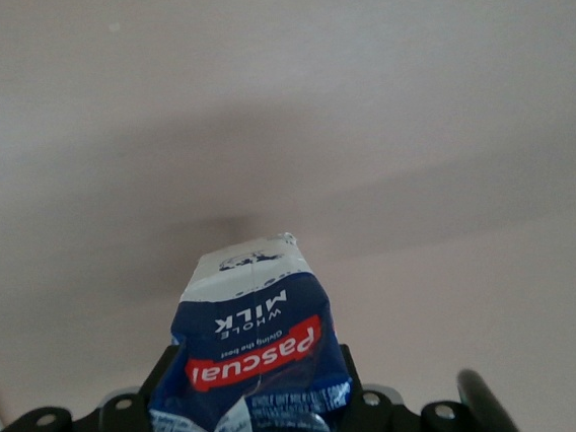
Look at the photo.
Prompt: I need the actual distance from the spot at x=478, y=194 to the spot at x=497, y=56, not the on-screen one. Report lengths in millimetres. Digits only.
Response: 135

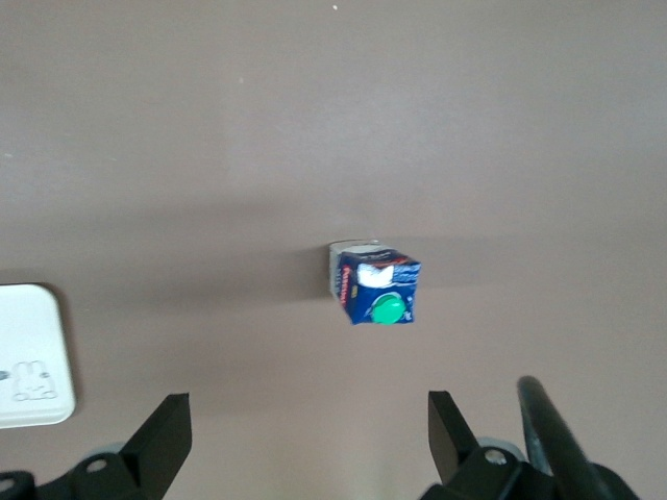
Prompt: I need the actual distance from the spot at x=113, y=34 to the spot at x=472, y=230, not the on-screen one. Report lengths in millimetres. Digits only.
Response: 558

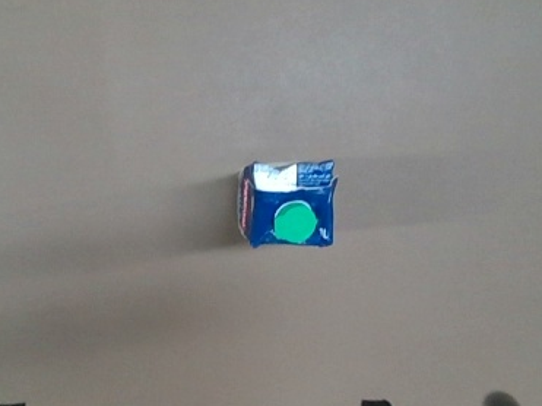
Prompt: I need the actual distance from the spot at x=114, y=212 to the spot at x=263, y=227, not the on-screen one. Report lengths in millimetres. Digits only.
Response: 263

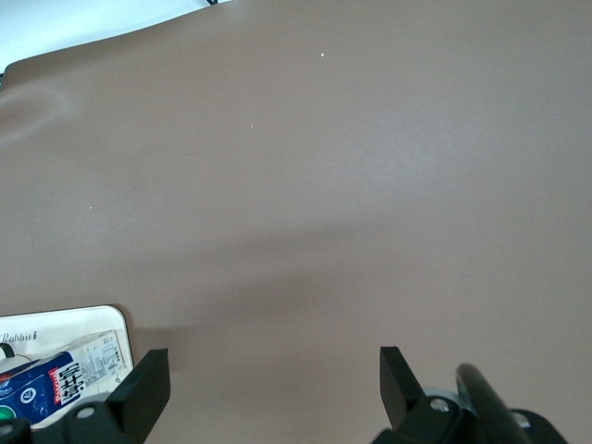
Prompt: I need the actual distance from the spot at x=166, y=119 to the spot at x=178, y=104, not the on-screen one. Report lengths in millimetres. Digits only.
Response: 34

